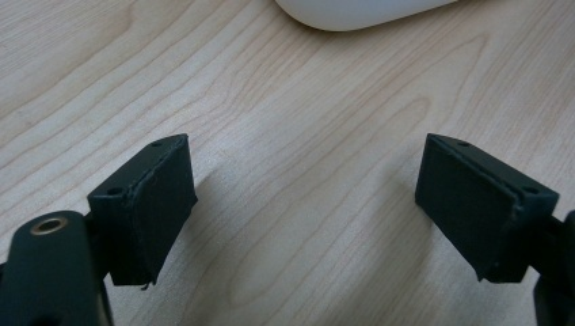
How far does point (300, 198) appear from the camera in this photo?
109mm

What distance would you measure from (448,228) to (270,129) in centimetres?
7.2

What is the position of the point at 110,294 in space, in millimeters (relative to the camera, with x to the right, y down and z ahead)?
(-58, 42, 95)

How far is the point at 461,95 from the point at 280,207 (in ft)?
0.31

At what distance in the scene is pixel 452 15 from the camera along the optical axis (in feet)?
0.49

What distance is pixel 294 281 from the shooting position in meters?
0.10

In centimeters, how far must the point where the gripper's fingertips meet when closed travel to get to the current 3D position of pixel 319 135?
1.6

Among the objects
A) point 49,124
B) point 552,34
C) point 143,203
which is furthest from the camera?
point 552,34

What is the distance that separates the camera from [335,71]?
133mm

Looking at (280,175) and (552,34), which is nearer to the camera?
(280,175)

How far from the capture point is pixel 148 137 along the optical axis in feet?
0.38

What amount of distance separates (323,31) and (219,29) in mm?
50

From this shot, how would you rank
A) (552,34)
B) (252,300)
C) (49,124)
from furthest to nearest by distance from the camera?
(552,34) → (49,124) → (252,300)

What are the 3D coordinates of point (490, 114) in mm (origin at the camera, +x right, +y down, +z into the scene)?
(87, -21, 126)

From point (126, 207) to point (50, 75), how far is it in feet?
0.35

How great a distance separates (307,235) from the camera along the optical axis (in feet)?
0.34

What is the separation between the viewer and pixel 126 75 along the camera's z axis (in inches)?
5.06

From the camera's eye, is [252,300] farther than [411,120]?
No

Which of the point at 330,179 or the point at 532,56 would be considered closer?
the point at 330,179

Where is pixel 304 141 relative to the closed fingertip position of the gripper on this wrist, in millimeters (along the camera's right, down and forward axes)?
(2, -4, 11)

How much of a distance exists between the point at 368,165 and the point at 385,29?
0.243 ft

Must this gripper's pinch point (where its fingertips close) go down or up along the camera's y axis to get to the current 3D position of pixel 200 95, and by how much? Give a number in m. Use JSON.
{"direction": "up", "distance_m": 0.024}

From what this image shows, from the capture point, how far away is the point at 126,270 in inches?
2.63

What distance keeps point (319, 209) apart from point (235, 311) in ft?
0.14

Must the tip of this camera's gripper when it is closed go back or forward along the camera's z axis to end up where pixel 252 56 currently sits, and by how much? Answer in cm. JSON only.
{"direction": "forward", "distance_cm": 2.7}

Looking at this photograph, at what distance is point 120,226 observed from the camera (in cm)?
6.2

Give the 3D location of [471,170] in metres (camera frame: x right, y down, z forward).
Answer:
(0.046, 0.002, 0.073)
